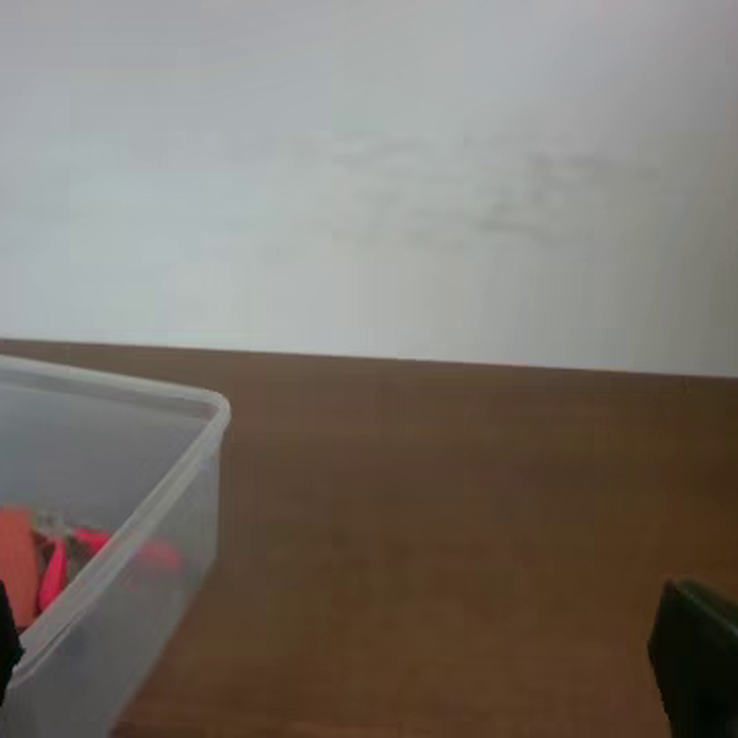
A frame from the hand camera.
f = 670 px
<question>Q: lateral offset of the container seen at (x=83, y=443) from the end effector's fingertips. No need to be exact. Don't use digits.</question>
<answer>Fourteen centimetres to the left</answer>
<question>Tell me the along-axis distance from the gripper's tips to the container seen at (x=83, y=443). No need to be exact. Don't use digits.</question>
<answer>Twenty-five centimetres</answer>
